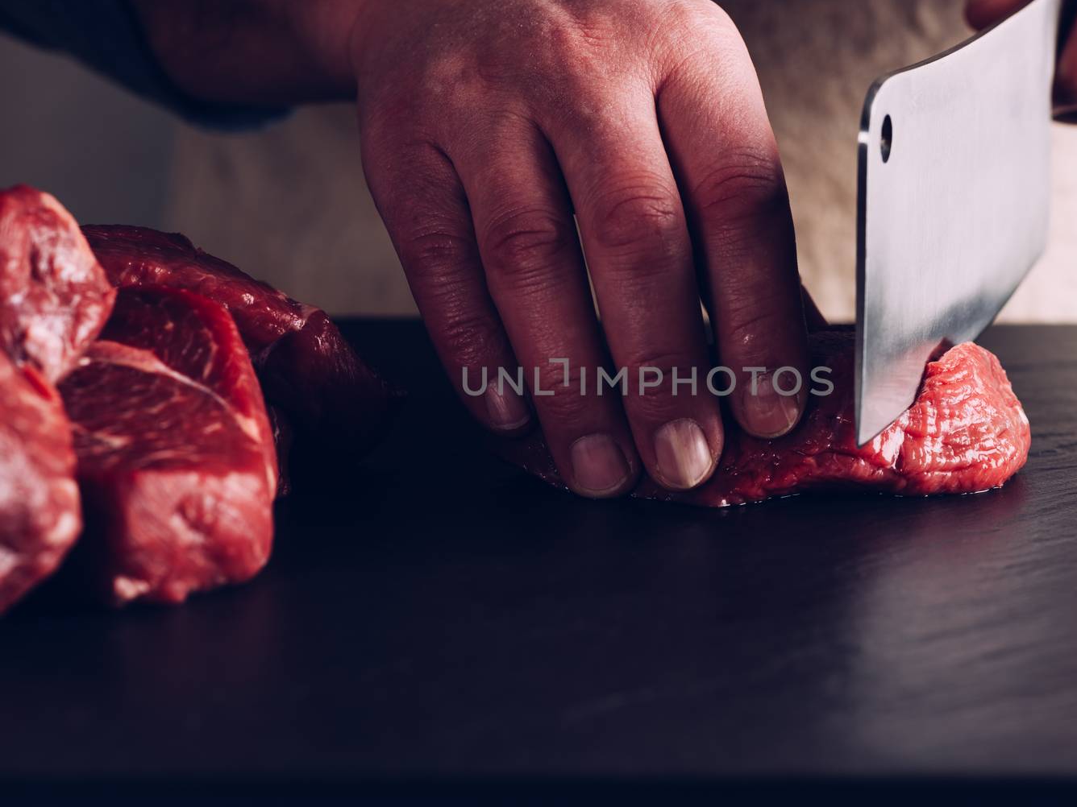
How far away from the viewer does the raw red meat near <894, 460> sit (cm)? Leave out the unit.
Answer: 41.5
What margin of depth does the meat cleaver near <948, 200> have over point <115, 573> (cm)? Leave out the unit.
Answer: 7.9
whats closer to the camera point <579, 614> or point <586, 28>
Answer: point <579, 614>
Now find how far the raw red meat near <894, 460> is from the meat cleaver near <948, 200>. I need it in cm. Leave out the unit.
Answer: 6.1
How far away does point <151, 658> sit from the point where this was shot (cm)? Leave out the unit.
Answer: 32.9
Determine the distance from point <115, 573> to point <586, 28>. I need it in cm. Leave out the unit.
Answer: 16.6
So how far is point <151, 658> from point <579, 614> (cm)? Leave out the unit.
Answer: 7.8
